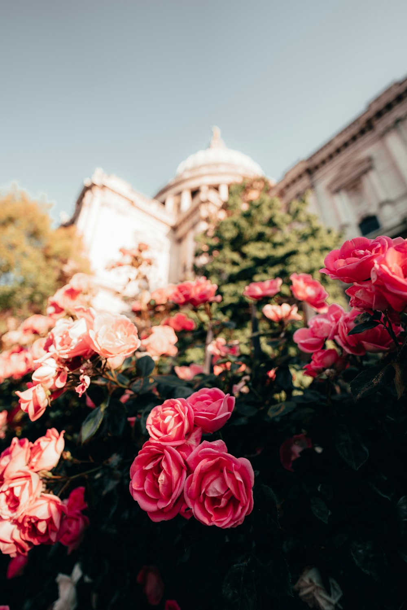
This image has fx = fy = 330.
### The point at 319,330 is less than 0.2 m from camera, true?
Nope.

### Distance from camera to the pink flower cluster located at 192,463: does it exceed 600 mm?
Nope.

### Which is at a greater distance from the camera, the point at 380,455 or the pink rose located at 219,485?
The point at 380,455.

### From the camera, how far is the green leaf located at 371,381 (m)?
0.384 m.

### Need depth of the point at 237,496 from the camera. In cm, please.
35.4 cm.

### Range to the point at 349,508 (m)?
0.403 m.

